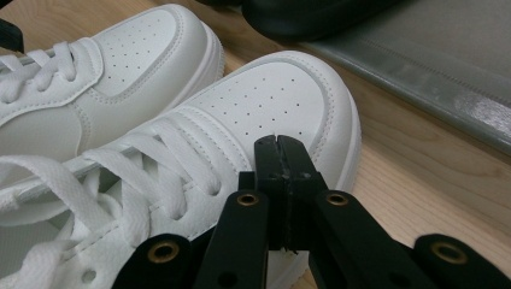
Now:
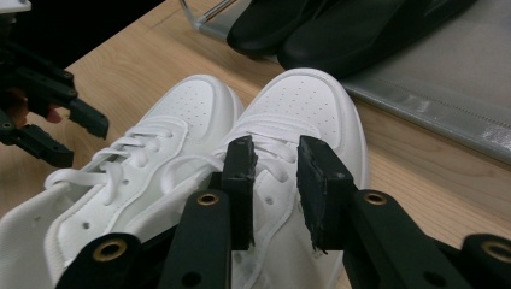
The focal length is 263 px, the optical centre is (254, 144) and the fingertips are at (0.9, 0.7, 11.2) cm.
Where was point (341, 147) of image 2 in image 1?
[319, 146]
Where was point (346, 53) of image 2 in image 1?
[329, 5]
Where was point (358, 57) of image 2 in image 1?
[344, 11]
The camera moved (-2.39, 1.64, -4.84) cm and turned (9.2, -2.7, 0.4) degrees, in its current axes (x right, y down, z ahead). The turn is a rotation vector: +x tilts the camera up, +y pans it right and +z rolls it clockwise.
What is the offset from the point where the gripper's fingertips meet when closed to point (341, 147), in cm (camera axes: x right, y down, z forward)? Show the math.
Same point in image 1: (319, 146)
Lens distortion: small
Corrected for the turn = (319, 146) rotated by (-9.2, 2.7, -0.4) degrees = (334, 188)
Shift in y = 188 - 147 = 41 px
Pixels from centre = 188 - 144 = 44 px
Depth = (focal length * move down - pixels from centre * move ahead) / shift = (263 * 1.64 - 44 * (-4.84)) / 41 = (431.32 - (-212.96)) / 41 = 644.28 / 41 = 15.7 cm
Right of the camera = (x - centre x) * depth / focal length = (341 - 254) * 15.7 / 263 = 5.2 cm
Down from the camera = (y - centre y) * depth / focal length = (147 - 144) * 15.7 / 263 = 0.2 cm
From the fingertips = (right, down, depth) - fingertips = (5.2, 0.2, 15.7) - (0.9, 0.7, 11.2) = (4.3, -0.5, 4.5) cm
Is that point where the fingertips would close? no
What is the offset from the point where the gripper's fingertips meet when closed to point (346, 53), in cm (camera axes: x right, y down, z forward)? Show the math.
Same point in image 1: (329, 5)
Lens distortion: small
Corrected for the turn = (329, 5) rotated by (-9.2, 2.7, -0.4) degrees = (336, 53)
Shift in x = 336 - 346 = -10 px
Pixels from centre = 336 - 254 = 82 px
Depth = (focal length * move right - pixels from centre * move ahead) / shift = (263 * (-2.39) - 82 * (-4.84)) / (-10) = (-628.57 - (-396.88)) / (-10) = -231.69 / (-10) = 23.2 cm
Right of the camera = (x - centre x) * depth / focal length = (346 - 254) * 23.2 / 263 = 8.1 cm
Down from the camera = (y - centre y) * depth / focal length = (53 - 144) * 23.2 / 263 = -8.0 cm
From the fingertips = (right, down, depth) - fingertips = (8.1, -8.0, 23.2) - (0.9, 0.7, 11.2) = (7.2, -8.7, 12.0) cm
Is that point where the fingertips would close? no
